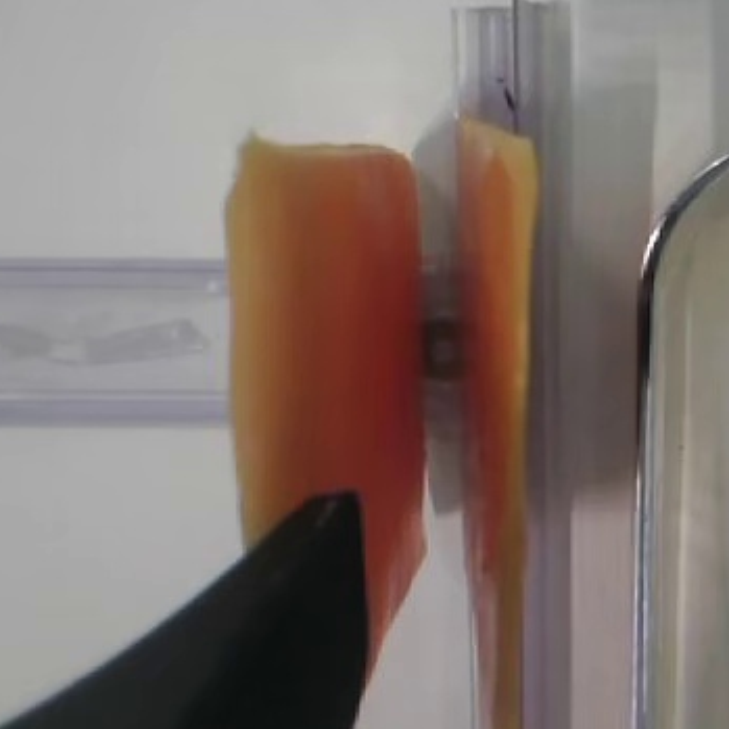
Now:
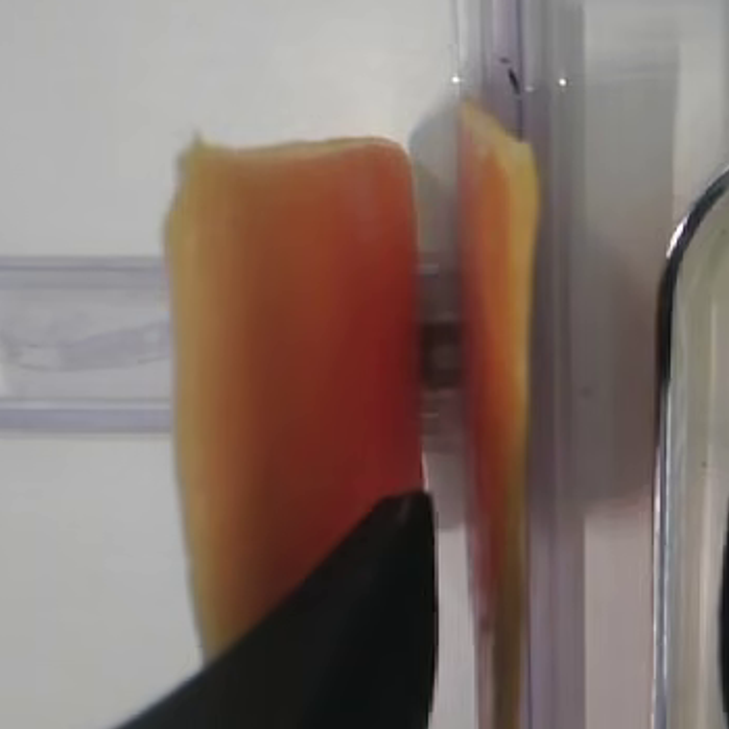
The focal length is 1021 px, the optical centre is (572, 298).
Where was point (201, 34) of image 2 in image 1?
[223, 56]
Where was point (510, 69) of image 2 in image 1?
[506, 88]
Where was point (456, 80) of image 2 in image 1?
[455, 97]
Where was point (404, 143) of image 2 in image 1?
[408, 154]
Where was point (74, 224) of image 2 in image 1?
[103, 229]
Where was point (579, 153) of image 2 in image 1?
[567, 164]
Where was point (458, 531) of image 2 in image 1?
[455, 513]
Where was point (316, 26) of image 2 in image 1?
[329, 48]
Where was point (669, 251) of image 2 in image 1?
[648, 251]
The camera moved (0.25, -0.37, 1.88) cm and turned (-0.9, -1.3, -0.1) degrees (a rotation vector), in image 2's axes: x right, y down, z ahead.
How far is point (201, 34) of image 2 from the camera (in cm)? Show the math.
Match in image 1: (223, 56)
Lens distortion: small
With the camera's turn undone = (223, 56) rotated by (0.9, 1.3, 0.1) degrees = (248, 40)
Disparity in x = 248 - 201 = 47 px
Pixels from centre = 248 - 572 = -324 px
Depth = (focal length * move right - pixels from centre * move ahead) / disparity = (1021 * 0.25 - (-324) * 1.88) / 47 = (255.25 - (-609.12)) / 47 = 864.37 / 47 = 18.4 cm
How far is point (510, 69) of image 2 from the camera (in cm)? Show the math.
Match in image 1: (506, 88)
Lens distortion: small
With the camera's turn undone = (506, 88) rotated by (0.9, 1.3, 0.1) degrees = (529, 71)
Disparity in x = 529 - 510 = 19 px
Pixels from centre = 529 - 572 = -43 px
Depth = (focal length * move right - pixels from centre * move ahead) / disparity = (1021 * 0.25 - (-43) * 1.88) / 19 = (255.25 - (-80.84)) / 19 = 336.09 / 19 = 17.7 cm
